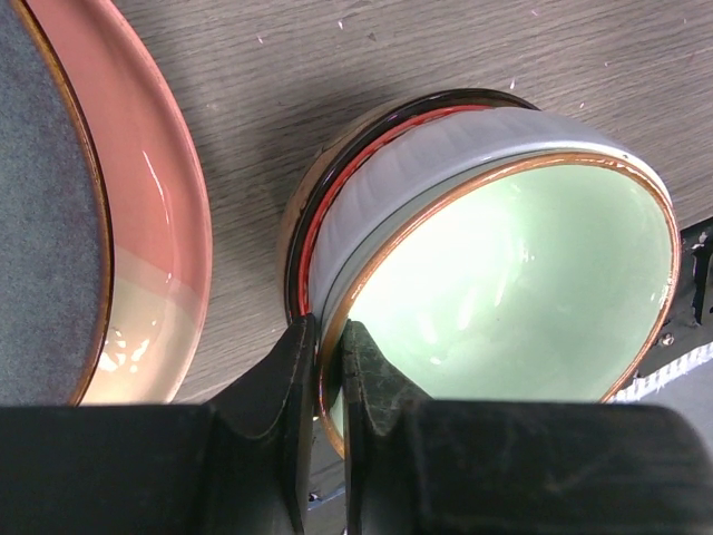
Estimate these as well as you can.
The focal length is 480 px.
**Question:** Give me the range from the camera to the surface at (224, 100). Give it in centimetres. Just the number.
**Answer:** 19.0

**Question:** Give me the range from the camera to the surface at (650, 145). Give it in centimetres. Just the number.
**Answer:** 29.6

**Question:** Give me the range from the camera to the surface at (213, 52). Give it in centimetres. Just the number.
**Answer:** 18.2

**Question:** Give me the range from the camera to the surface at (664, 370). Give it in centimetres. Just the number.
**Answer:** 38.8

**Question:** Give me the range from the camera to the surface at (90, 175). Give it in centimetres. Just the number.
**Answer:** 11.0

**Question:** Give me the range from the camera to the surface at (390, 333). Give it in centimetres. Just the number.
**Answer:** 18.1

